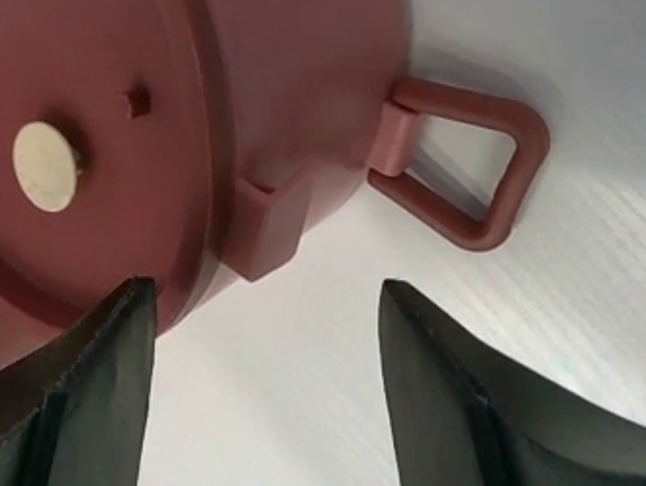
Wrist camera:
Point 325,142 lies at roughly 15.9 centimeters from the camera.
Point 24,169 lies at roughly 17.5 centimeters from the camera.
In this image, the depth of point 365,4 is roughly 15.7 centimeters.
